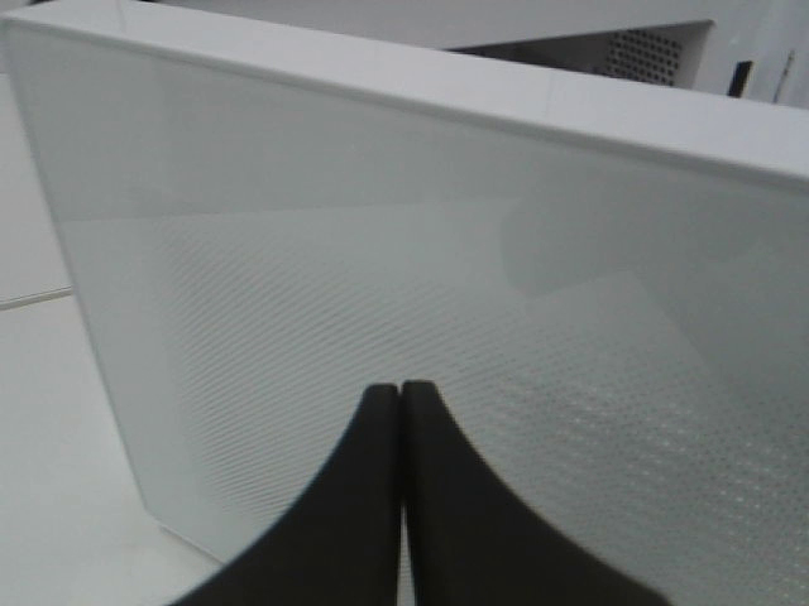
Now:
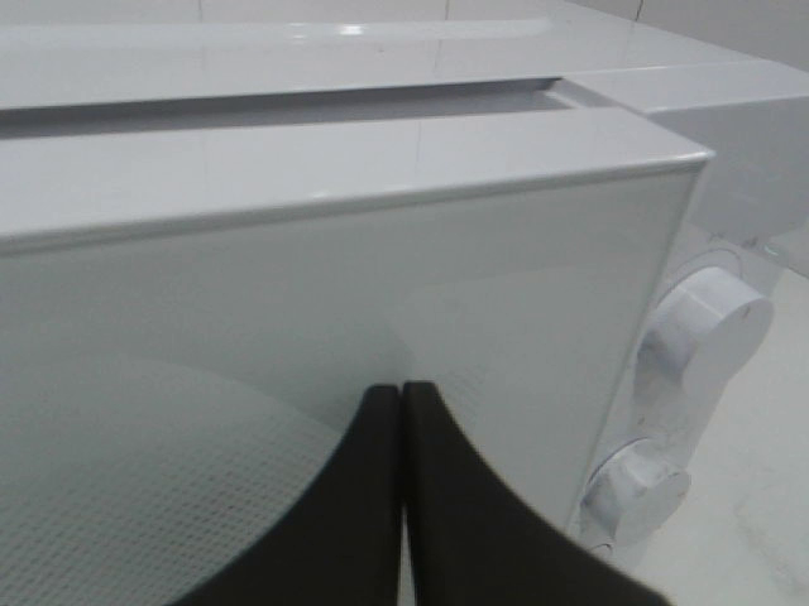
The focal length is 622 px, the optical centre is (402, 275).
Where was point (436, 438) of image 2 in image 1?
on the gripper
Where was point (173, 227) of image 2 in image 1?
out of view
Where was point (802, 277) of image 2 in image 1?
out of view
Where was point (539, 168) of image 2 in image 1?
out of view
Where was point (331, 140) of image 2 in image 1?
out of view
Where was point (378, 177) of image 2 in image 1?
out of view
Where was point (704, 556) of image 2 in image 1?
out of view
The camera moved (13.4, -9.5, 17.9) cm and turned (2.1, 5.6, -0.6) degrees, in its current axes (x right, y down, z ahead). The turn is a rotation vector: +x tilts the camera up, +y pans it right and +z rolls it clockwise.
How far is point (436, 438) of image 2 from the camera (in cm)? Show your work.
In image 1: it moves with the camera, so can't triangulate
Depth: about 9.4 cm
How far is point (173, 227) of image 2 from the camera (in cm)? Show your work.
In image 1: out of view, so can't triangulate
Depth: about 8.8 cm
